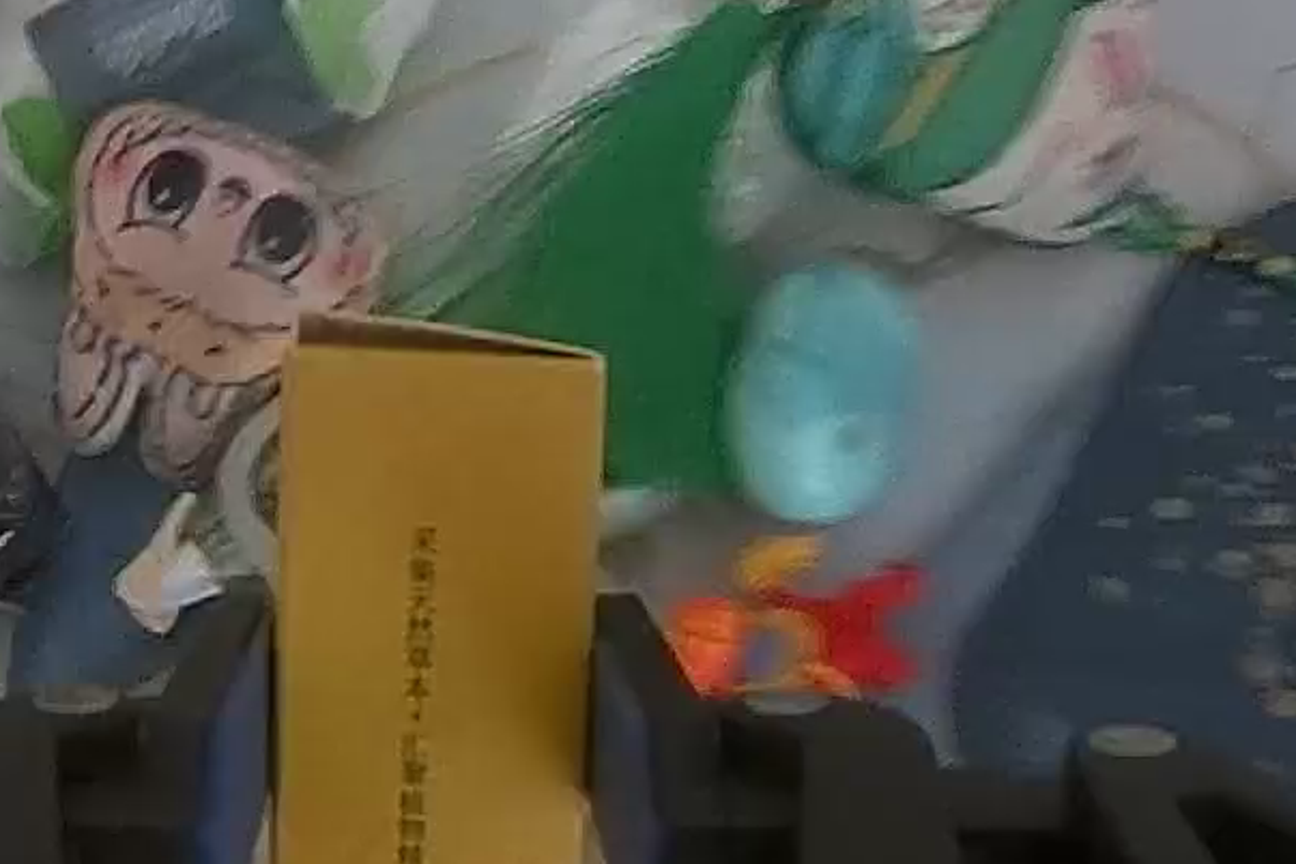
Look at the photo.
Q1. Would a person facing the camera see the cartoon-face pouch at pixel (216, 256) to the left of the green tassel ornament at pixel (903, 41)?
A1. no

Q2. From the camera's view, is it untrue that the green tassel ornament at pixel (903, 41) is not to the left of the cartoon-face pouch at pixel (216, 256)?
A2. no

